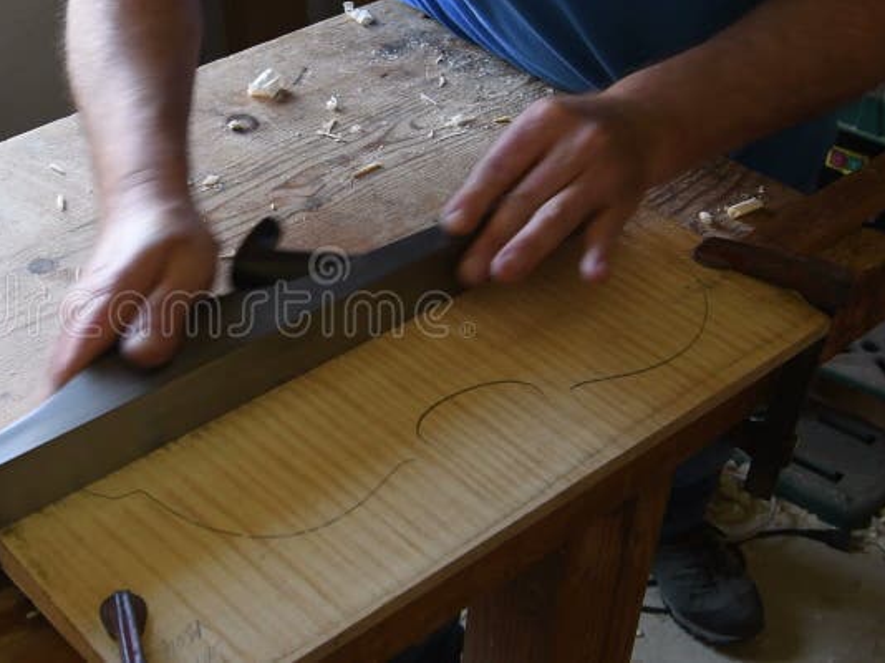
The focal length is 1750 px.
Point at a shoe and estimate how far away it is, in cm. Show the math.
Pixel: (708, 587)
Edges: (673, 539), (746, 638)
Span in the image = √((746 - 673)² + (638 - 539)²) = 123 px
True span ≈ 18.0 cm
Depth = focal length × true span / span in the image = 1750 × 18.0 / 123 = 256.1 cm
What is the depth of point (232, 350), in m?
1.48
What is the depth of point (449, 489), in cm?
143.9
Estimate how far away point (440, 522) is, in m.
1.41
